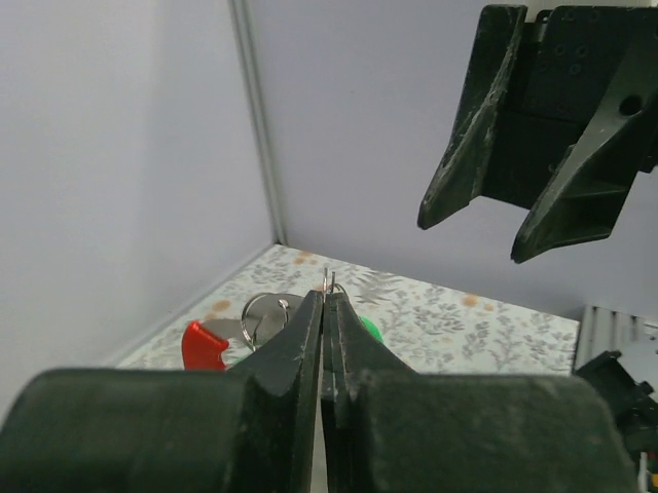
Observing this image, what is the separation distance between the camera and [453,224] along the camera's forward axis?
82.5 cm

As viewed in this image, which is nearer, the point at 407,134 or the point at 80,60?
the point at 80,60

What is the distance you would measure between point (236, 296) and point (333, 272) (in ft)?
0.724

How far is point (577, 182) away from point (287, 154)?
2.798ft

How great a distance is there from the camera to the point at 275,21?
2.663ft

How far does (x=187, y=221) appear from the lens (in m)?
0.849

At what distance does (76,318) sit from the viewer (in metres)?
0.688

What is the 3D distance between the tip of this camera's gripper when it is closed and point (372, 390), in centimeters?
11.6

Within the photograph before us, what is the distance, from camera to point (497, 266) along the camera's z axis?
0.817m

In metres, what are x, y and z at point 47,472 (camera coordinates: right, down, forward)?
(-0.021, 0.016, 0.029)

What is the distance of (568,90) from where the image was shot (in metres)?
0.195

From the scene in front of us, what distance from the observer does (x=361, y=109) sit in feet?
2.639

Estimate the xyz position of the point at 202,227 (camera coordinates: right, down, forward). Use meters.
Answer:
(-0.287, -0.054, 0.886)

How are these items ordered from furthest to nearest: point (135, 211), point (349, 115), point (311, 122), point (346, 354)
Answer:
point (311, 122)
point (349, 115)
point (135, 211)
point (346, 354)

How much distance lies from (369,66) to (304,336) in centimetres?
75.5

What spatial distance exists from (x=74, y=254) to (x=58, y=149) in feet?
0.562

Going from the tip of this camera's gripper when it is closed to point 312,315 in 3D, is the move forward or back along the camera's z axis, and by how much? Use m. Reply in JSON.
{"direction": "back", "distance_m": 0.035}

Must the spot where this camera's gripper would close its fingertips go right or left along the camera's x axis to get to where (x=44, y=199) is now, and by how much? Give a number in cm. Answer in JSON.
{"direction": "left", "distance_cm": 43.9}

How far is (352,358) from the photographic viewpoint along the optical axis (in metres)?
0.084

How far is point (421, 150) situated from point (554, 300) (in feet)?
1.301

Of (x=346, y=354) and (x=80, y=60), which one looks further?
(x=80, y=60)

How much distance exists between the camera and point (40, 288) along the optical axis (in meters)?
0.631

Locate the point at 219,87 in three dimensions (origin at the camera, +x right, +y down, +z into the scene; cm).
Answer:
(-23.8, -34.9, 84.5)

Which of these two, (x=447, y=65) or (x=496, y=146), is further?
(x=447, y=65)

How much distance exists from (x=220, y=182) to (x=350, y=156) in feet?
0.976

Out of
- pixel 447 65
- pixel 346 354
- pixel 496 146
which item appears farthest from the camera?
pixel 447 65

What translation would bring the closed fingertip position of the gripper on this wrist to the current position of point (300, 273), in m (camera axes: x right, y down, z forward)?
(-0.068, 0.032, 0.786)
